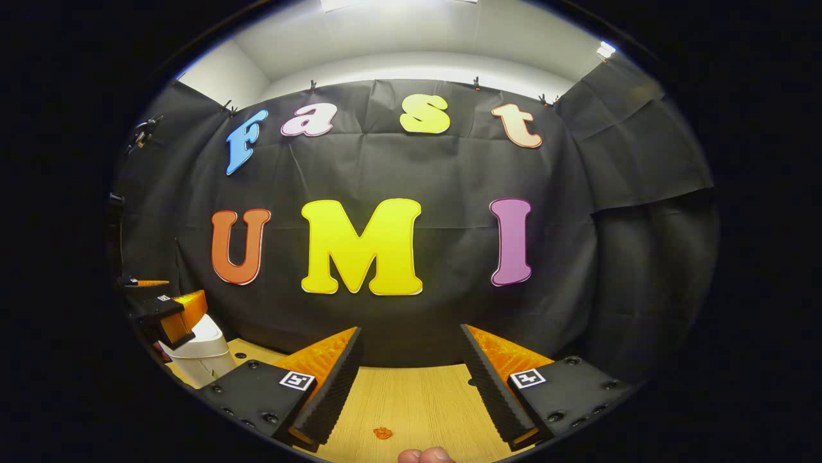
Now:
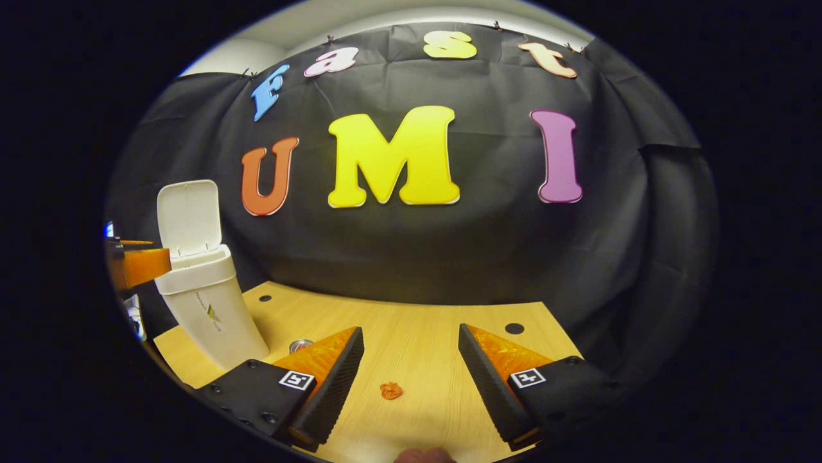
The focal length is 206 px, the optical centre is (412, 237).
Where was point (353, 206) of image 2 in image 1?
[326, 293]
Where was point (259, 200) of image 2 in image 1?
[231, 268]
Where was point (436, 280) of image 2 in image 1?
[401, 352]
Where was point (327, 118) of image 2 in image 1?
[299, 194]
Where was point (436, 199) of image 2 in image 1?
[402, 291]
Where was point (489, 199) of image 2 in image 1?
[447, 287]
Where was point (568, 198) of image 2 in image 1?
[517, 279]
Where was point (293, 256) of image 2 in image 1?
[266, 327]
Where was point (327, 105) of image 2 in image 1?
[300, 179]
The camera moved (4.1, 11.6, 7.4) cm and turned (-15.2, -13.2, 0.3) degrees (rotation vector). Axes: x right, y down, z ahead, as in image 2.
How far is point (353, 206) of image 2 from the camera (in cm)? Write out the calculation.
Same point in image 1: (326, 293)
Lens distortion: too large to triangulate
Depth ≈ 52.2 cm
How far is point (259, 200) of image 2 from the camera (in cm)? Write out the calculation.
Same point in image 1: (231, 268)
Lens distortion: too large to triangulate
Depth ≈ 55.4 cm
